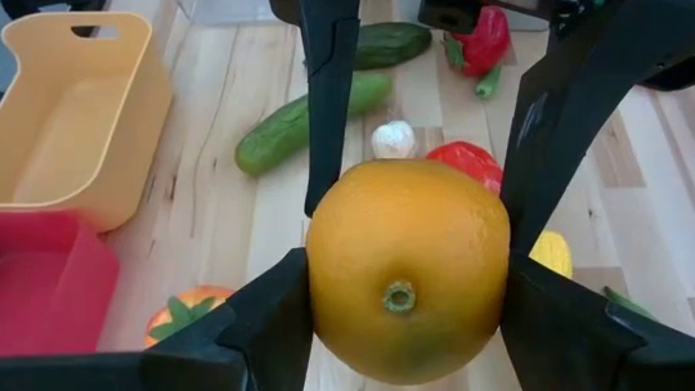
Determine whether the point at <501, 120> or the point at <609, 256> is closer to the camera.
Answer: The point at <609, 256>
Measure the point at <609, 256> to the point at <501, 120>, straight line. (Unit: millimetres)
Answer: 158 mm
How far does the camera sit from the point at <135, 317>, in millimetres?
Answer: 339 mm
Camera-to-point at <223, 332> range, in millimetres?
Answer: 65 mm
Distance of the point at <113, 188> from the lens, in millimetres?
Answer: 337 mm
